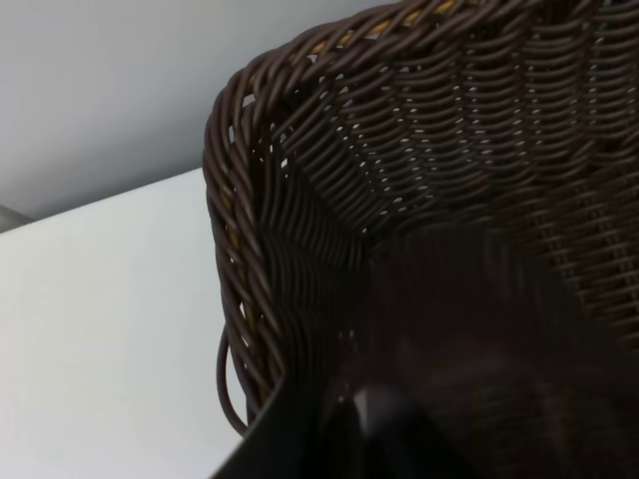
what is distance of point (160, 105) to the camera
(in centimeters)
28.0
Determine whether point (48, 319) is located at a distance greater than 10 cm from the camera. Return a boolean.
True
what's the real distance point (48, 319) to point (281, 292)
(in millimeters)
163
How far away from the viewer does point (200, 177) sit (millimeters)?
296
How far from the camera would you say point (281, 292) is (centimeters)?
18.2
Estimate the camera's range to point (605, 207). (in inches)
9.6
